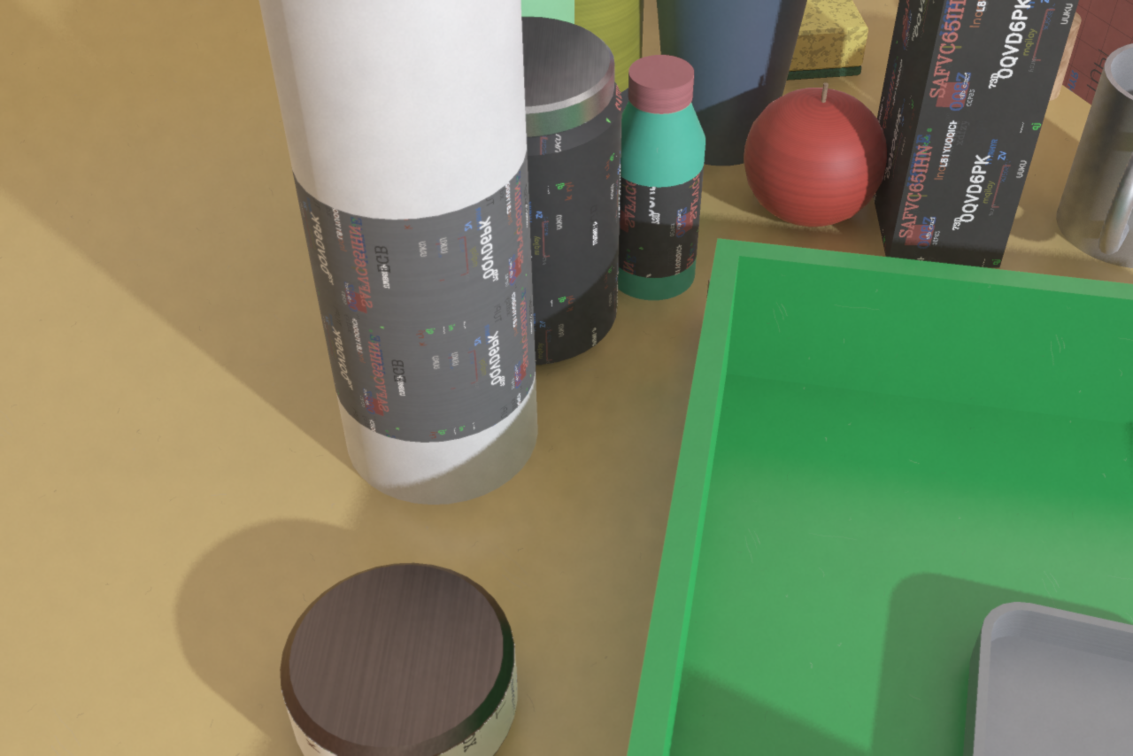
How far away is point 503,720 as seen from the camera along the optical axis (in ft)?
1.485

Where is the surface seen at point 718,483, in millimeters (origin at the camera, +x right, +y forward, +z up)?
(67, 551, -46)

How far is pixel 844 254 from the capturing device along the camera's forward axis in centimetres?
55.0

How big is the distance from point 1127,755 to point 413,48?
13.83 inches

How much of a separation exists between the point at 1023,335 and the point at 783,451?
11.6 cm

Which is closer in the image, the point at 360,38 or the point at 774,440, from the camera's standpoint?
the point at 360,38

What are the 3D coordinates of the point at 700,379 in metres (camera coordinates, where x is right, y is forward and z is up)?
(0.053, 0.495, -0.001)

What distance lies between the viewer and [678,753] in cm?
45.9

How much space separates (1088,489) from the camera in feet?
1.792

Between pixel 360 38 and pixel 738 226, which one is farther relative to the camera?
pixel 738 226

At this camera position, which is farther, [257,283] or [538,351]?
[257,283]

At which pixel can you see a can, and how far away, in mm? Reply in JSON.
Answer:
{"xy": [401, 667], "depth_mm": 449}

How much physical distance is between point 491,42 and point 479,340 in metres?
0.124

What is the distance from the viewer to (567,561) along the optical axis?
0.525m

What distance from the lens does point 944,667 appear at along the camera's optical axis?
48.4 centimetres

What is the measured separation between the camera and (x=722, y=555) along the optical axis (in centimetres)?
52.3

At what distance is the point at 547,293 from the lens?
0.572m

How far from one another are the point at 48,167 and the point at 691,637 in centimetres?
48.2
